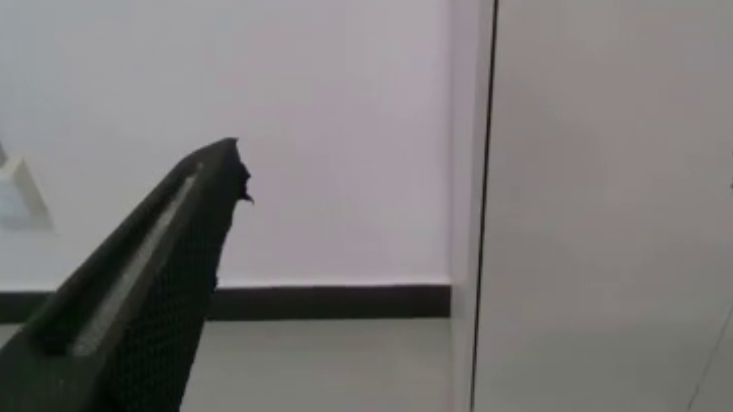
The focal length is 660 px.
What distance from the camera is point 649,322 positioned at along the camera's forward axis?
56.6 cm

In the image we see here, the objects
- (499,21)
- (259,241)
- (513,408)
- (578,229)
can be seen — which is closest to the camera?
(499,21)

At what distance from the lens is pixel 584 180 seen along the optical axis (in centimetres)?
45.4

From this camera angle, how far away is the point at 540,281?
1.733 feet

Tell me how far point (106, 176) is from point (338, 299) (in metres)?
0.332

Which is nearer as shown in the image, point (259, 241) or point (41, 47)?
point (41, 47)

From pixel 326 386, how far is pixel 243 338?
14.0 centimetres

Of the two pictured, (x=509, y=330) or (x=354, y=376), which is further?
(x=354, y=376)

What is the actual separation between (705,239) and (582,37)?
222mm

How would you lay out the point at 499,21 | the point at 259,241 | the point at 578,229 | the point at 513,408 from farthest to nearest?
the point at 259,241 > the point at 513,408 > the point at 578,229 > the point at 499,21

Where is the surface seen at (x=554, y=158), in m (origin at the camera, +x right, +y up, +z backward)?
(0.131, 0.033, -0.440)

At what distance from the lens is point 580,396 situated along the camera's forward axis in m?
0.650

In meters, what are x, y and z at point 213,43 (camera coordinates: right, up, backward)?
(-0.156, 0.167, -0.683)

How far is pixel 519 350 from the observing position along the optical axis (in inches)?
23.37

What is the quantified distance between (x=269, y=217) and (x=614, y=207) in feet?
1.547

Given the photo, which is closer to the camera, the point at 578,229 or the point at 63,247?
the point at 578,229

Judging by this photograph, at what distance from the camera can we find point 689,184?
45.6 cm

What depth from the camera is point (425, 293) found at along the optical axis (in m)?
0.895

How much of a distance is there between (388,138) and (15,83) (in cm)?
40.1

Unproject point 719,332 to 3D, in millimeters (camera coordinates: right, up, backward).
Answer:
(330, -119, -575)

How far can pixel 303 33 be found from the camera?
0.670 m

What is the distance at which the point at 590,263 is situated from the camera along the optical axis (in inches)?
20.20

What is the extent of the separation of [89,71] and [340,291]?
1.337 ft
